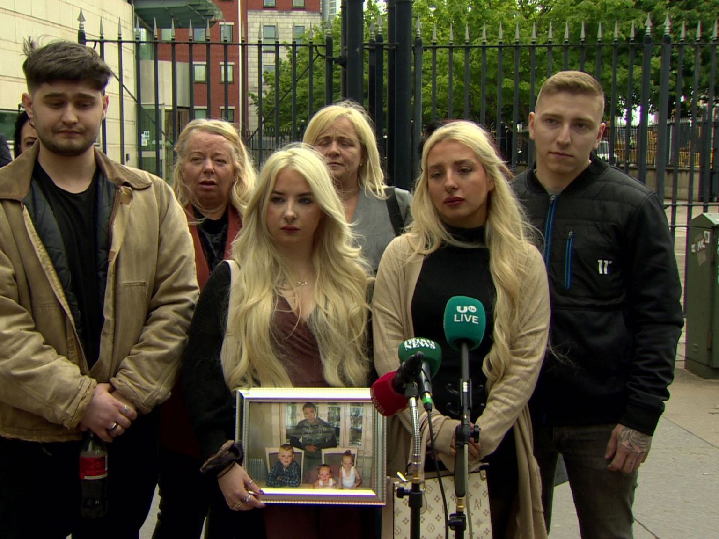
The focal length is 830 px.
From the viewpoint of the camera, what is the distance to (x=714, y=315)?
6.44 metres

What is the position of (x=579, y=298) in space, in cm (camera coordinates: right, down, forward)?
(77, 10, 292)

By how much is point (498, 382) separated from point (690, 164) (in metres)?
5.56

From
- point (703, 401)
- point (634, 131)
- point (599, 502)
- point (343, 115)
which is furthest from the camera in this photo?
point (634, 131)

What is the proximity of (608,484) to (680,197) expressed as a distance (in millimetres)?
23388

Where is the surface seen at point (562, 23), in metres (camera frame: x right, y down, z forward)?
(6.75, -8.17, 27.73)

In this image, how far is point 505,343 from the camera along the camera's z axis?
266cm

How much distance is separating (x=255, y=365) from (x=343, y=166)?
4.82 feet

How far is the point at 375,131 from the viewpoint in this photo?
6.06 m

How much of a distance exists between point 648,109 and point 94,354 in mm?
6166

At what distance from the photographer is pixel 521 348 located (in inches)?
106

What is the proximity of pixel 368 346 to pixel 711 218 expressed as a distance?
461 cm

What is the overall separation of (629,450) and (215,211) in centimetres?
193

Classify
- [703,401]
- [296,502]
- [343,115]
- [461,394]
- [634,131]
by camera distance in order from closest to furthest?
[461,394]
[296,502]
[343,115]
[703,401]
[634,131]

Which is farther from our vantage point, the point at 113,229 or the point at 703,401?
the point at 703,401

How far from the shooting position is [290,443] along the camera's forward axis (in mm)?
2480

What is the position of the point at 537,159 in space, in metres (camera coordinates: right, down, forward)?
(0.67, -0.41, 3.14)

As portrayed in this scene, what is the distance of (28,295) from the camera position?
2.58m

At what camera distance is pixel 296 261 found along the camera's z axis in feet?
9.40

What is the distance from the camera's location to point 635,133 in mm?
21025

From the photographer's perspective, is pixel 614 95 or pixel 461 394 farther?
pixel 614 95

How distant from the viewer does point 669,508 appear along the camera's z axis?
14.1 feet

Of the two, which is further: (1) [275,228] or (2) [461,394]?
(1) [275,228]
